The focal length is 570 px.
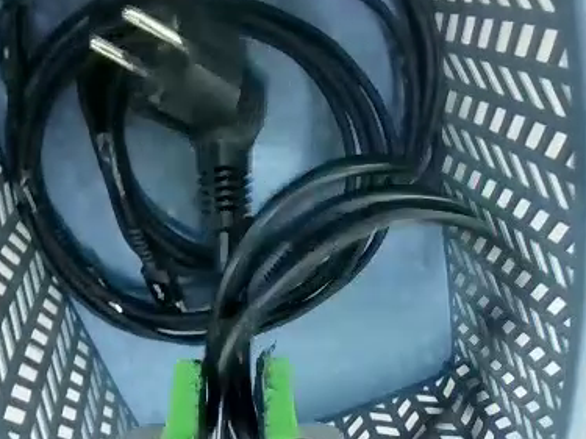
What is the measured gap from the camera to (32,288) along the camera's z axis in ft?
0.74

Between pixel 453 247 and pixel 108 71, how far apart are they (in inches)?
7.73

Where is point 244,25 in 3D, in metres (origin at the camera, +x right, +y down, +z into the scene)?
(-0.019, -0.081, 0.226)

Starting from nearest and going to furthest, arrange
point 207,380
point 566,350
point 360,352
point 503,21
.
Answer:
1. point 207,380
2. point 503,21
3. point 566,350
4. point 360,352

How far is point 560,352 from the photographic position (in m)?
0.22

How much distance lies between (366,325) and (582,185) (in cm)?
17.2

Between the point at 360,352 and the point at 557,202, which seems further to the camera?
the point at 360,352

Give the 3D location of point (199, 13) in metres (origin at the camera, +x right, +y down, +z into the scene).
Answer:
(-0.036, -0.083, 0.215)

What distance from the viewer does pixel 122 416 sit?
0.29 meters

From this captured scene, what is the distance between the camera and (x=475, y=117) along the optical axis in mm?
229

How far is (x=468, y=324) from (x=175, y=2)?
22.9cm

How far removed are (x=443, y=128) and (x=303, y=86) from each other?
69 mm

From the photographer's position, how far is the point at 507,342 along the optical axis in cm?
26.8

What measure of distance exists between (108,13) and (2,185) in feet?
0.29

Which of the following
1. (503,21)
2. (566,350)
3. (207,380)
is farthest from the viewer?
(566,350)

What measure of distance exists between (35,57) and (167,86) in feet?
0.20

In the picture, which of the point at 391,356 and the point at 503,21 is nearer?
the point at 503,21

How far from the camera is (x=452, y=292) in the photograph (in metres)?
0.32

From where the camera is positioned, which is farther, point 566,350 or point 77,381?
point 77,381

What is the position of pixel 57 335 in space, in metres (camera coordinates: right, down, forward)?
(-0.106, 0.052, 0.237)

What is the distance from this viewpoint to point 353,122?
0.830 ft

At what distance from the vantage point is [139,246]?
25.6 centimetres

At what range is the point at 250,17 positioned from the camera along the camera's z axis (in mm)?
225
